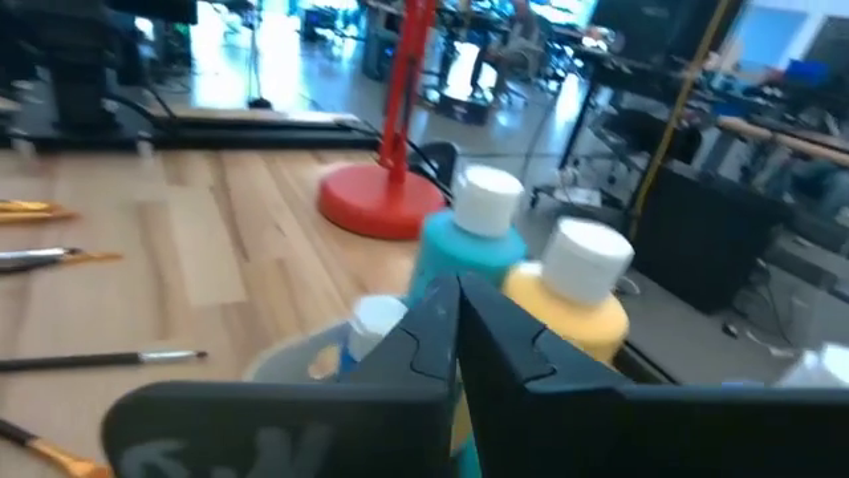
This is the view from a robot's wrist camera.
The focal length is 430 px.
The small teal bottle near (470, 240) closer than 10 centimeters to the fingertips? (Y/N)

Y

